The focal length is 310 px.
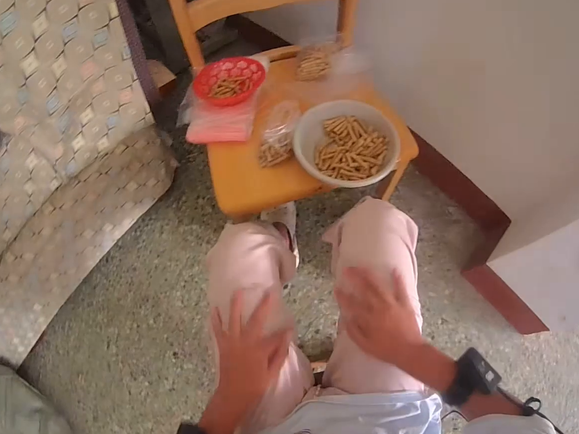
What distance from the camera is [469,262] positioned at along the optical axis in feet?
2.965

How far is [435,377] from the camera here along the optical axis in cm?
34.0

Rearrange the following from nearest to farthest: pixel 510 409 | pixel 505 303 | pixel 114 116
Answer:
pixel 510 409 < pixel 114 116 < pixel 505 303

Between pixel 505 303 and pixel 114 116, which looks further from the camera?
pixel 505 303

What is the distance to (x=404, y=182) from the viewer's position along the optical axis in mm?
1046

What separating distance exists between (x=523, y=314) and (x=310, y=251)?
81.5 cm

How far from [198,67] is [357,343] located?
67.2 centimetres

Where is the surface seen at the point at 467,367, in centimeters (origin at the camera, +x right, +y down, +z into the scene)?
(22.3, 19.7, 31.1)

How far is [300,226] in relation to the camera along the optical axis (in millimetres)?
1053

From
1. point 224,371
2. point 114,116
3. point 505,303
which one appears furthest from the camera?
point 505,303

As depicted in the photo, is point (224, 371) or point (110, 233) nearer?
point (224, 371)

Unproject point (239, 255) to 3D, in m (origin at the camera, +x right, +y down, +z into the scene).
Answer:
(-0.073, 0.055, 0.439)

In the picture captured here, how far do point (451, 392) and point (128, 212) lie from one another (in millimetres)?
999

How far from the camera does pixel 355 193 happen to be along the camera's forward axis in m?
1.052

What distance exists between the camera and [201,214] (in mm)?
1066

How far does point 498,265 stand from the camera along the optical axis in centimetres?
72.8

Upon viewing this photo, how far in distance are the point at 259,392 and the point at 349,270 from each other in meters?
0.231

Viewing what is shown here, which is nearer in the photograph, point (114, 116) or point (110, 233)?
point (114, 116)

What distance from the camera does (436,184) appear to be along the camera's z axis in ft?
3.307

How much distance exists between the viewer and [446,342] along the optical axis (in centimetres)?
83.5

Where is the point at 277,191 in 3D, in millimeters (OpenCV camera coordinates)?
(-23, -47, 576)

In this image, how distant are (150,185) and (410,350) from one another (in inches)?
34.89

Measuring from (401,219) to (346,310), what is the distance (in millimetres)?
164
